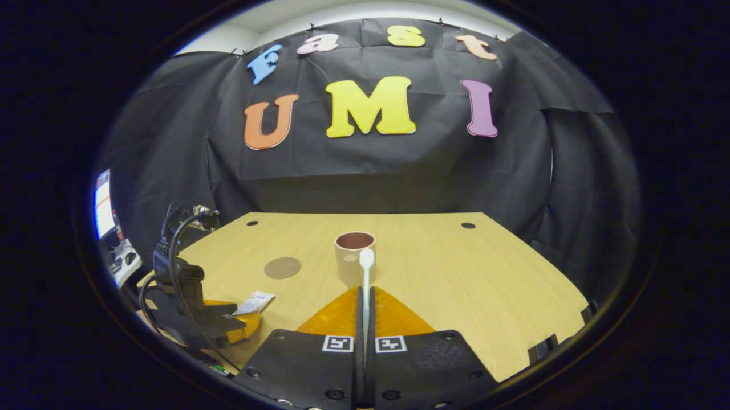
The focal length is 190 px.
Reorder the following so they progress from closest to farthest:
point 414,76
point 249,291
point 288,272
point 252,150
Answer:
point 249,291
point 288,272
point 414,76
point 252,150

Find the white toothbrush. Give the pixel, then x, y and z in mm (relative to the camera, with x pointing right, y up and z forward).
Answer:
[366,257], at (-1, -46, 154)

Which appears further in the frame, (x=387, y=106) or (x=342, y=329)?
(x=387, y=106)

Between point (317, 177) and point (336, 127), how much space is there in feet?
0.80

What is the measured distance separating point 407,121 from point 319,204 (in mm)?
514

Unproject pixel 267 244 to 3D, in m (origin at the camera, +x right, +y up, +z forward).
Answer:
(-0.294, -0.112, 0.471)

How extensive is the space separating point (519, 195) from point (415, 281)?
0.68m

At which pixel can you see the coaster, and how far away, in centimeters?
(282, 267), 36.9 centimeters

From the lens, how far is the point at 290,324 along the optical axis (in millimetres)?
217

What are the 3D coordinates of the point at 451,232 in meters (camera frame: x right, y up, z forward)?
(0.258, -0.078, 0.520)

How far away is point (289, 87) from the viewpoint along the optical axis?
0.60m

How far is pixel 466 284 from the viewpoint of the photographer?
0.30 meters

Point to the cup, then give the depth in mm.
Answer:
(347, 268), 303 mm

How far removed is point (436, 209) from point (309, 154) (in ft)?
1.87

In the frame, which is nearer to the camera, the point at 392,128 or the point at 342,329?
the point at 342,329

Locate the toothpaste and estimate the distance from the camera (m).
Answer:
[255, 302], 0.235 m

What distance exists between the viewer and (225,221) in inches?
31.13

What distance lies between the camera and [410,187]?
0.68 meters

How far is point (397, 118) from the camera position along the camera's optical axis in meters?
0.61

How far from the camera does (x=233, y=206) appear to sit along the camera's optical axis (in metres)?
0.78

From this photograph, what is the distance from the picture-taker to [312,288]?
31.1cm
